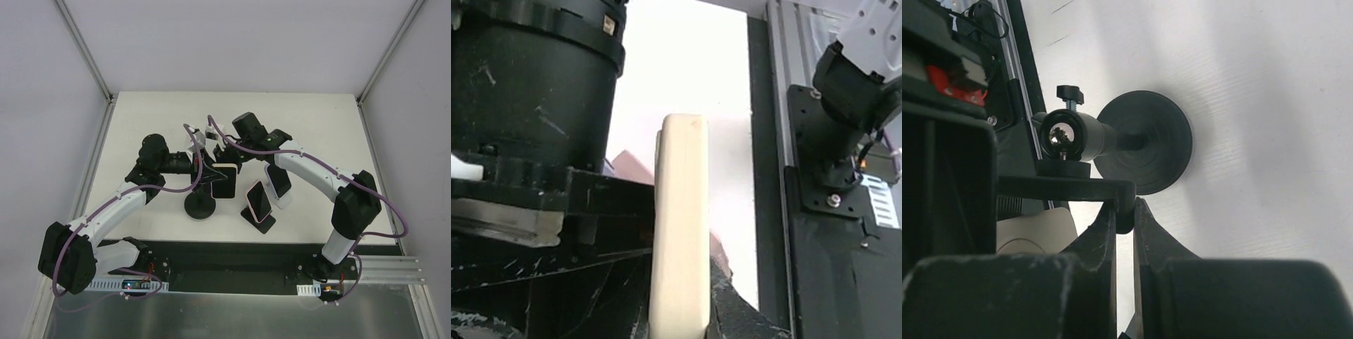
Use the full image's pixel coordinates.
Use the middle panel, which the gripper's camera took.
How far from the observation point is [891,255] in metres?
0.483

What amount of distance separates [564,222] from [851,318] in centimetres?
38.4

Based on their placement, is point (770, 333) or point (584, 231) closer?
point (770, 333)

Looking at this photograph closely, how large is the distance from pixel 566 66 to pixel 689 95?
46.1 centimetres

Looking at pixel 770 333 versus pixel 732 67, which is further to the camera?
pixel 732 67

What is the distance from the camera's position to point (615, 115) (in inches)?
20.74

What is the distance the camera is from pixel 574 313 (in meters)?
0.146

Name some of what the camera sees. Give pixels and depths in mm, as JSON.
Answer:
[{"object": "phone", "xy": [683, 277], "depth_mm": 95}]

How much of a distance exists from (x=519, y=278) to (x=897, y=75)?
16.34 inches

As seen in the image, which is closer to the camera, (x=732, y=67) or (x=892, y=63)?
(x=892, y=63)

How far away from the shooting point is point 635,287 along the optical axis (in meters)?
0.113

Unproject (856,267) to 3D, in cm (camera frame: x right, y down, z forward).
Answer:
(17.9, 9.7, 46.4)

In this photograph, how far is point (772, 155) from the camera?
21.72 inches

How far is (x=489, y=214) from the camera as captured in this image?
0.091 m

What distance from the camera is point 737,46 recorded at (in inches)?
26.18

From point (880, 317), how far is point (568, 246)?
1.312ft

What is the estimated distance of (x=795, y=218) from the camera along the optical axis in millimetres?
486

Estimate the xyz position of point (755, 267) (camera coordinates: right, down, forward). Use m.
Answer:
(0.074, 0.093, 0.445)
